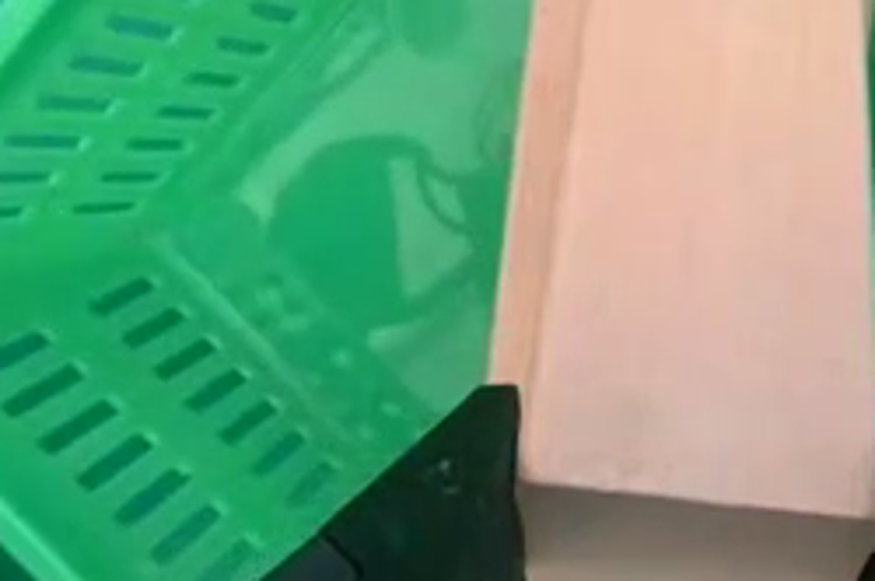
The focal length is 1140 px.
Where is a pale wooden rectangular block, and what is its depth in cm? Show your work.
Location: (698, 446)
Opposite edges: (547, 295), (873, 295)
Size in pixels = 873 - 547 = 326 px
True size ≈ 2.9 cm
Distance = focal length × true size / size in pixels = 1140 × 2.9 / 326 = 10.1 cm
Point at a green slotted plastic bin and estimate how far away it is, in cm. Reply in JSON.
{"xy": [148, 281], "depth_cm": 19.4}
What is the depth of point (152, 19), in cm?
14.9
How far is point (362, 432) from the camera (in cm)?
19.7
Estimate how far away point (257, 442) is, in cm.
18.5
